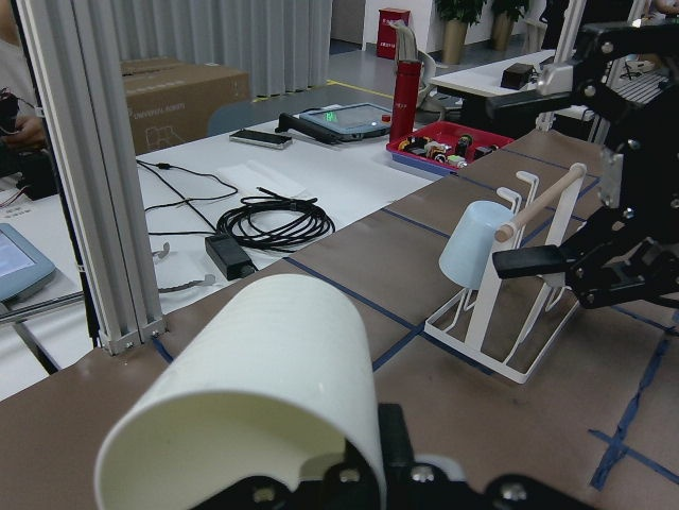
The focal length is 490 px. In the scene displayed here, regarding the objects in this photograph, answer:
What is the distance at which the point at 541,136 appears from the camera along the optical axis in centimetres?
130.6

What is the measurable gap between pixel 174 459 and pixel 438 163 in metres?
1.153

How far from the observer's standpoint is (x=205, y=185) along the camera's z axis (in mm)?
1115

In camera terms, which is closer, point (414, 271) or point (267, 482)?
point (267, 482)

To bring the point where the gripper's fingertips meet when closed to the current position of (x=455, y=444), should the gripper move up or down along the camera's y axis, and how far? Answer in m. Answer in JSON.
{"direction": "down", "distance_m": 0.124}

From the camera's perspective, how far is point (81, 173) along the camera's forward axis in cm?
43.2

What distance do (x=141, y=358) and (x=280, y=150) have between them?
0.879m

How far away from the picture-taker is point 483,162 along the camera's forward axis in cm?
112.5

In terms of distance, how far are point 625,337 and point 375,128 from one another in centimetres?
96.7

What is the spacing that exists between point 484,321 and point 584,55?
0.363 metres

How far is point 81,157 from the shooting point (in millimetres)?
427

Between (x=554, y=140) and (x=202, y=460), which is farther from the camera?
(x=554, y=140)

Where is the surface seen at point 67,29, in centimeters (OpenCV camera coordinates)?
(-21.3, -17.7, 38.0)

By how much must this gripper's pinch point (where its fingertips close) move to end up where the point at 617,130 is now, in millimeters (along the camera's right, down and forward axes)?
(125, -121, 85)

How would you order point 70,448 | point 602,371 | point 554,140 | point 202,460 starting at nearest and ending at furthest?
point 202,460 → point 70,448 → point 602,371 → point 554,140

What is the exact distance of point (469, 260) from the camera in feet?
1.818

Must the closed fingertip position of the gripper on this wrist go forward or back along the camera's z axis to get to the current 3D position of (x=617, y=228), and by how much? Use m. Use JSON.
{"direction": "forward", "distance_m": 0.115}

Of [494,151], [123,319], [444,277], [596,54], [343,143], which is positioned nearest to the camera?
[596,54]

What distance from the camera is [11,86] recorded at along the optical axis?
1.219 m

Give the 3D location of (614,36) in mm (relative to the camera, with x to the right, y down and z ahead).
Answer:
(124, -100, 222)

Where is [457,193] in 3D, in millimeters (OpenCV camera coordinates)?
(228, -125, 971)

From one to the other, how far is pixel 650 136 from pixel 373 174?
0.992 metres

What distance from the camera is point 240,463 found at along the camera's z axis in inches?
6.11

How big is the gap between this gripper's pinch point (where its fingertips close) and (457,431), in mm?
365

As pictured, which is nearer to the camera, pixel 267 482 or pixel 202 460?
pixel 267 482

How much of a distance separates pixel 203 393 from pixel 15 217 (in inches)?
40.60

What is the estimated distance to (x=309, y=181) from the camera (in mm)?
1162
